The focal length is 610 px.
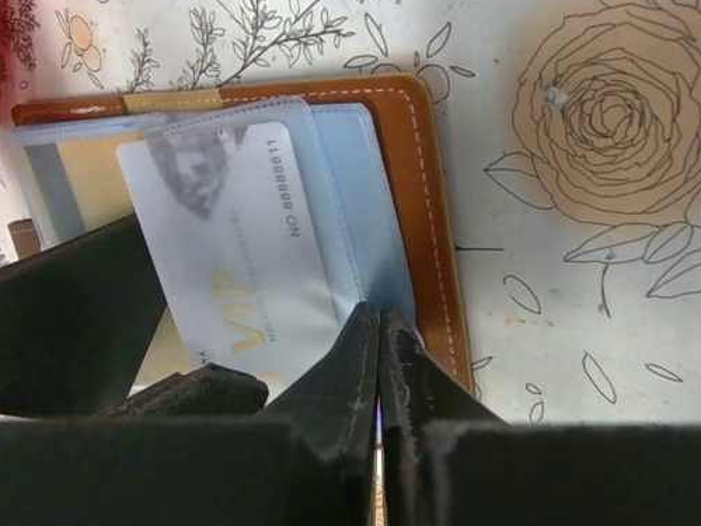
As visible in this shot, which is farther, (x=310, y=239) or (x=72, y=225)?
(x=72, y=225)

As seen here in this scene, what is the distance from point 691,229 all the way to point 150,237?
0.435 ft

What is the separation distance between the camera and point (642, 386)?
12.5 centimetres

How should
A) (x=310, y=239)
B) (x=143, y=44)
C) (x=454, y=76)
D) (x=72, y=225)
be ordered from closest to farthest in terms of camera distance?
(x=454, y=76) → (x=310, y=239) → (x=143, y=44) → (x=72, y=225)

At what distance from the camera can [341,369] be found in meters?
0.10

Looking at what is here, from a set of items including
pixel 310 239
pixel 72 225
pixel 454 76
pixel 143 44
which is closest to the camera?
pixel 454 76

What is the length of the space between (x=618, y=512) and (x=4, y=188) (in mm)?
262

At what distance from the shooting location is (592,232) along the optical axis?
4.65 inches

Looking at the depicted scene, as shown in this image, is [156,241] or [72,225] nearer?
[156,241]

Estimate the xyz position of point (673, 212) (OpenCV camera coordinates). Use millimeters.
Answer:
(60, -9, 108)

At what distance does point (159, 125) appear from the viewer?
16.0cm

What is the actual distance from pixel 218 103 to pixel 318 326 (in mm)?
62

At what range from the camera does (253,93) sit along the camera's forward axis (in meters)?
0.15

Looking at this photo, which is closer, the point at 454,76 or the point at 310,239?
the point at 454,76

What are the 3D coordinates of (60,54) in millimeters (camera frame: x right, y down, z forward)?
(-89, -65, 189)

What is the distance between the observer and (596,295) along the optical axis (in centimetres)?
12.3

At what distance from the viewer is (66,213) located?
198 millimetres

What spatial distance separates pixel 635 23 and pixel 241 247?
0.10 m

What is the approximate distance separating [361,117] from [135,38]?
79mm

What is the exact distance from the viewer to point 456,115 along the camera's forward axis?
0.12 metres

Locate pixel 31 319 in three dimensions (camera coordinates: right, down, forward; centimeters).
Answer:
(-8.8, 1.5, 17.2)

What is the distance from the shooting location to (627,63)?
0.10 metres

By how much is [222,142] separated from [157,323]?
0.07 metres
